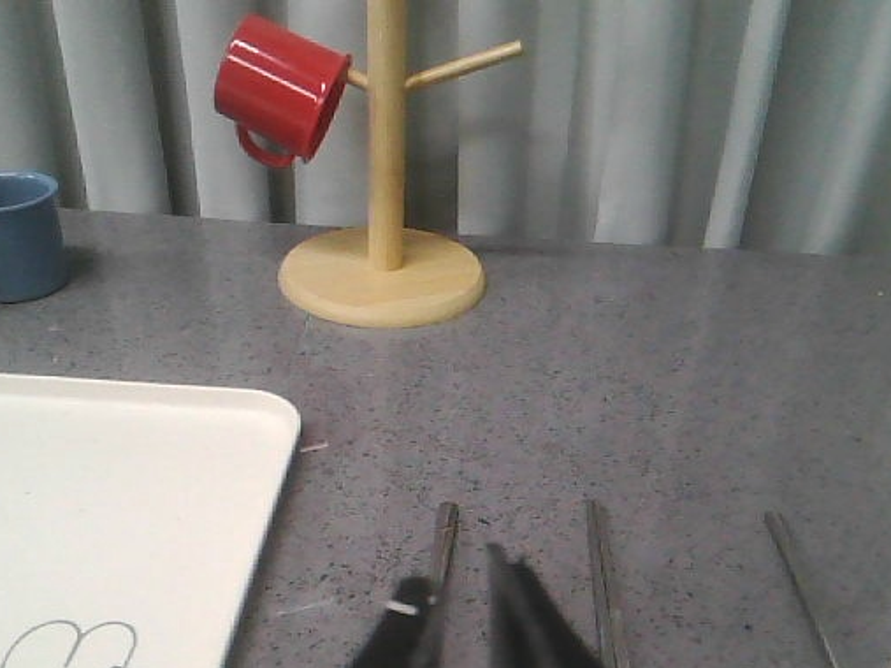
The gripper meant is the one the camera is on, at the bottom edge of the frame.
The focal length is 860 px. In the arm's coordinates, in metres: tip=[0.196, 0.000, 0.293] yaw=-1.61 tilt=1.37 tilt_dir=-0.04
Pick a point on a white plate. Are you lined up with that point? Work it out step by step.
White plate: pixel (81, 519)
Going straight down, the gripper lands at: (475, 639)
Gap right in the image ≈ -0.177 m
Gap up in the image ≈ 0.228 m
Image right, in the arm's axes = (cos(yaw), sin(yaw)) = (cos(-1.61), sin(-1.61)) = (-0.039, -0.999)
Image up, in the arm's axes = (-sin(yaw), cos(yaw)) = (0.999, -0.039)
Move = gap right × image right + gap up × image up = -0.177 × (-0.039, -0.999) + 0.228 × (0.999, -0.039) = (0.235, 0.168) m
New position = tip + move = (0.196, 0.000) + (0.235, 0.168) = (0.431, 0.168) m
Length of the move = √(0.235² + 0.168²) = 0.289 m
Lined up (within 0.02 m)? 0.289 ≥ 0.02, so no
